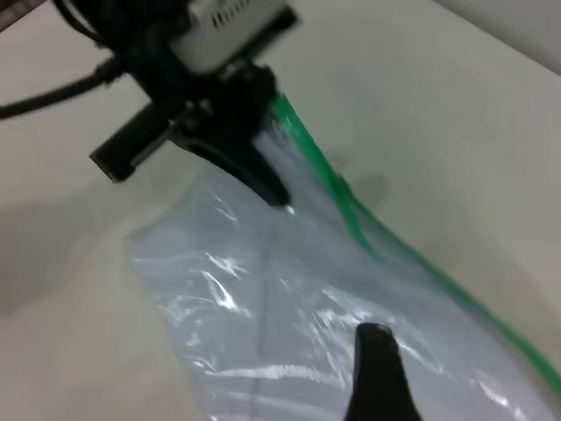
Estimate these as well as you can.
From the viewpoint of this photo, pixel (35, 80) is 0.609 m away.
The distance between the lens and pixel (22, 143) is 0.565 m.
Along the camera's viewing axis, pixel (173, 377) is 0.412 m out.
Measured from the camera, the farther of pixel (67, 231) and pixel (388, 238) is pixel (67, 231).
The real-world distance between pixel (35, 80) and pixel (22, 143) is approximately 0.089 m.
The distance from the camera to pixel (444, 96) is 0.470 m.
